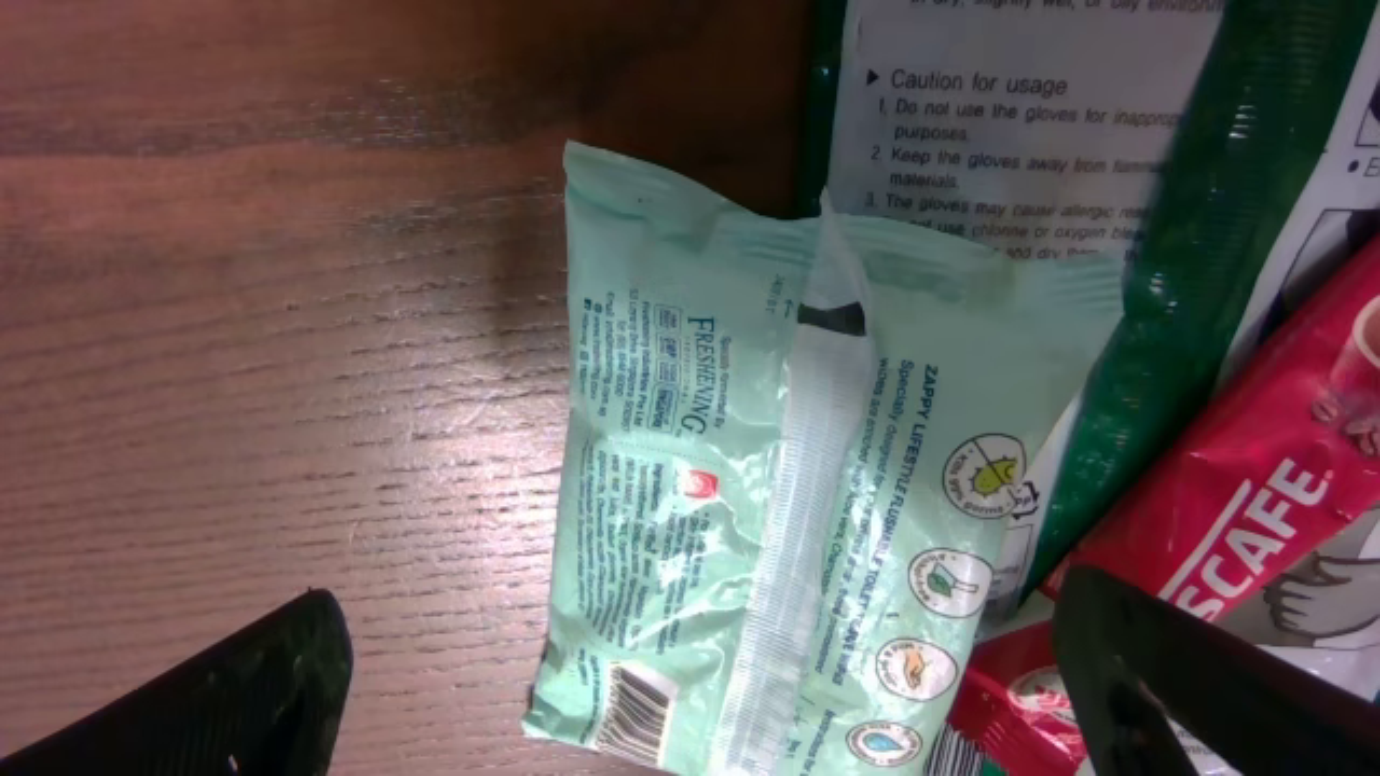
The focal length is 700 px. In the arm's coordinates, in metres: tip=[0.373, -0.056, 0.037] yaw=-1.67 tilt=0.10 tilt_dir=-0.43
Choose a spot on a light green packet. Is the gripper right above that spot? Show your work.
Light green packet: pixel (816, 406)
Where the gripper would land: (678, 539)
Error right in the image ≈ 0.021 m
Error up in the image ≈ 0.026 m
Image right, in the arm's axes = (cos(yaw), sin(yaw)) = (cos(-1.67), sin(-1.67)) = (-0.099, -0.995)
Image up, in the arm's axes = (-sin(yaw), cos(yaw)) = (0.995, -0.099)
Move = error right * image right + error up * image up = 0.021 * (-0.099, -0.995) + 0.026 * (0.995, -0.099) = (0.024, -0.023) m
New position = tip + move = (0.373, -0.056) + (0.024, -0.023) = (0.397, -0.079) m
Distance to move = sqrt(0.024^2 + (-0.023)^2) = 0.033 m
Lined up (within 0.02 m)? 0.033 >= 0.02, so no
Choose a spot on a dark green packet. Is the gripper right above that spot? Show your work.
Dark green packet: pixel (1286, 46)
Where the gripper would land: (678, 539)
Error right in the image ≈ 0.089 m
Error up in the image ≈ 0.077 m
Image right, in the arm's axes = (cos(yaw), sin(yaw)) = (cos(-1.67), sin(-1.67)) = (-0.099, -0.995)
Image up, in the arm's axes = (-sin(yaw), cos(yaw)) = (0.995, -0.099)
Move = error right * image right + error up * image up = 0.089 * (-0.099, -0.995) + 0.077 * (0.995, -0.099) = (0.068, -0.096) m
New position = tip + move = (0.373, -0.056) + (0.068, -0.096) = (0.441, -0.152) m
Distance to move = sqrt(0.068^2 + (-0.096)^2) = 0.118 m
Lined up (within 0.02 m)? 0.118 >= 0.02, so no
